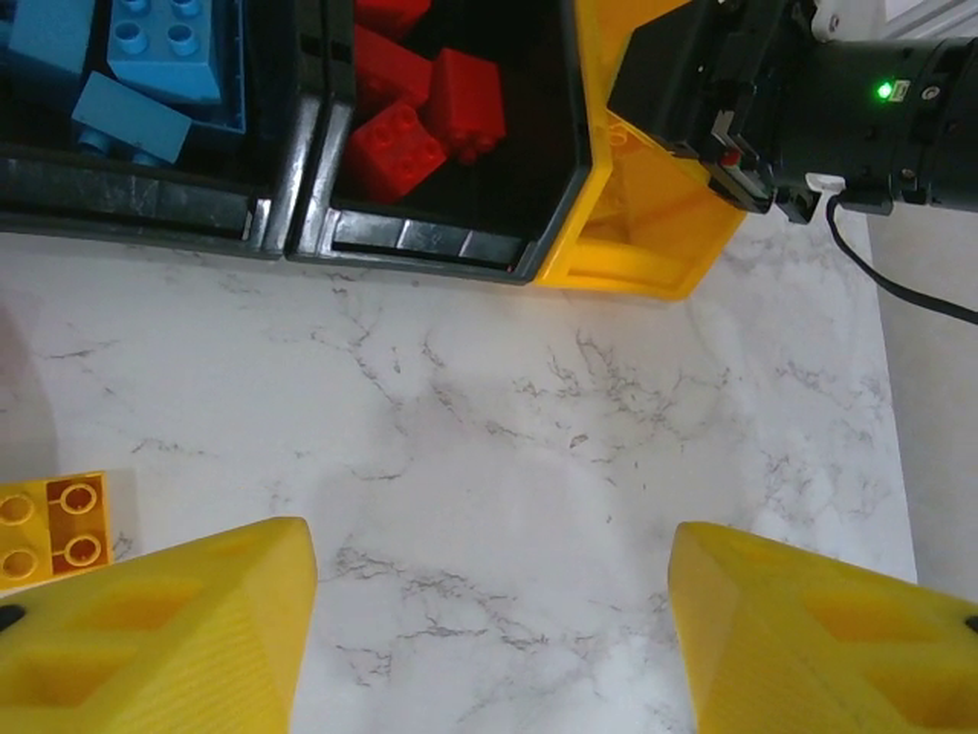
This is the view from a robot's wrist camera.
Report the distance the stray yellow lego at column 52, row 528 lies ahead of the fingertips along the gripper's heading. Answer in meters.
0.065
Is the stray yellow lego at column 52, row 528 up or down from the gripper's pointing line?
down
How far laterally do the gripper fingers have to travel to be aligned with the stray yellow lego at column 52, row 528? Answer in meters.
left by 0.138
